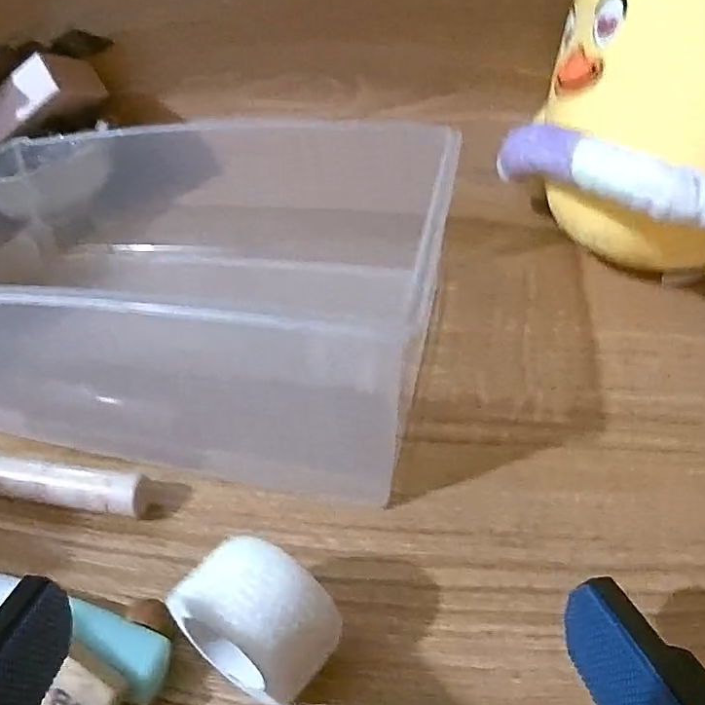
Compared with the white tape roll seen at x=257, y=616, the yellow chick plush sits to the right in the photo.
Along the image's vertical axis, the yellow chick plush is displaced from the white tape roll in this direction: up.
Pushing the white tape roll to the yellow chick plush moves it, in depth from the camera, farther
